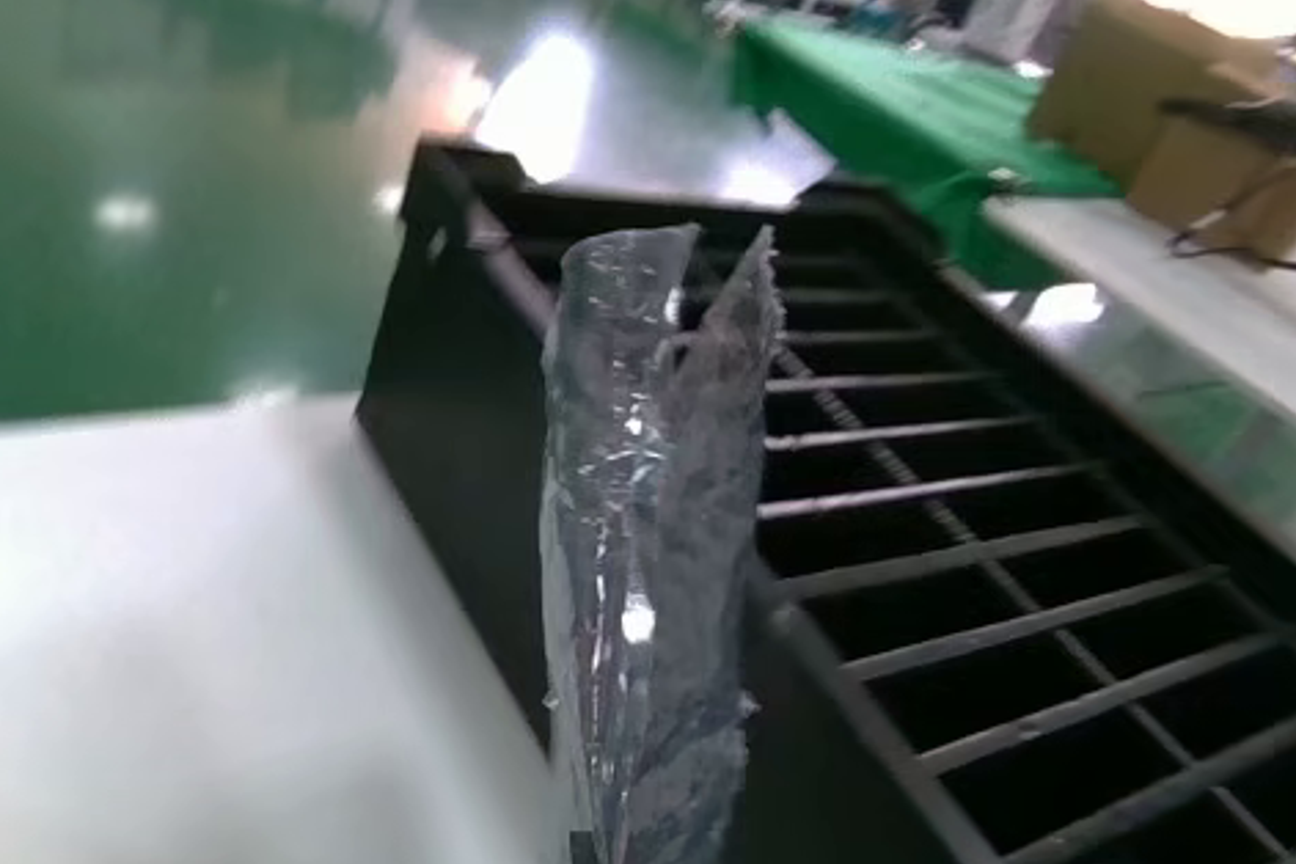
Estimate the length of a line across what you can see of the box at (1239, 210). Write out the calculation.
Physical size: about 16.8 cm
Opposite edges: (1230, 248), (1256, 144)
Size in pixels = sqrt((1256 - 1230)^2 + (248 - 144)^2) = 107 px
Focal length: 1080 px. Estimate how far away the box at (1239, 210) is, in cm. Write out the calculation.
Distance = focal length * physical size / size in pixels = 1080 * 16.8 / 107 = 169.6 cm
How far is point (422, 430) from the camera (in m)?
0.52
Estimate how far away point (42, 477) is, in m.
0.48
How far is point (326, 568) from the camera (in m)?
0.50
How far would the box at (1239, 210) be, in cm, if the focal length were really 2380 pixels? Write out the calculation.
Distance = focal length * physical size / size in pixels = 2380 * 16.8 / 107 = 373.7 cm
